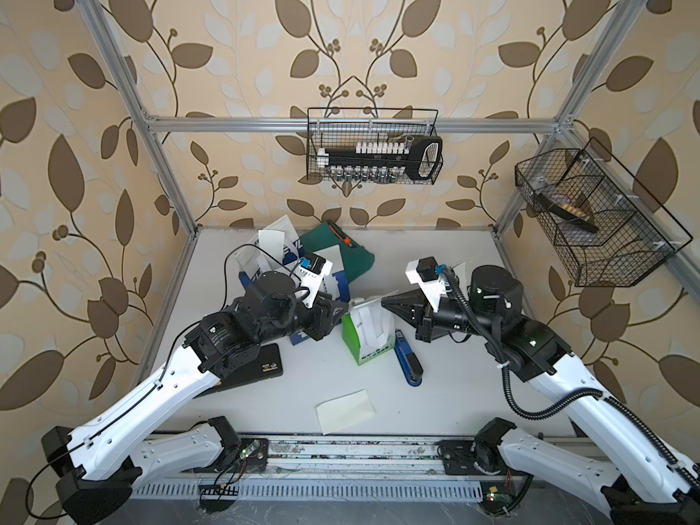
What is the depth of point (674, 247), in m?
0.611
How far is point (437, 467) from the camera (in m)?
0.752
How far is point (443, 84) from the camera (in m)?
0.866
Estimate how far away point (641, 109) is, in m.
0.699
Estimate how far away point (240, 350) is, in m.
0.454
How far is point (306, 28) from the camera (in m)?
0.769
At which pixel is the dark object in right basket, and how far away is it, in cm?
(543, 201), 77.4 cm
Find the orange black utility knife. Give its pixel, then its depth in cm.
(332, 225), 110.2 cm
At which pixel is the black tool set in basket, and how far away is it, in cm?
(420, 157), 85.4 cm
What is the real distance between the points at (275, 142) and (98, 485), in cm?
88.2
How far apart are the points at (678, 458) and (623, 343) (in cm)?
45.5
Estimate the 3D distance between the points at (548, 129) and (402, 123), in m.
0.427
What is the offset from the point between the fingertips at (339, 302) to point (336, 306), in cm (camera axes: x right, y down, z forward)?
-0.8, -0.2, -6.7
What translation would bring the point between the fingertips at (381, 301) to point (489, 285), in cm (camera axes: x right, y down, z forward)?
13.5, -4.2, -14.6
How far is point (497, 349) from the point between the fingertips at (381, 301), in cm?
21.3
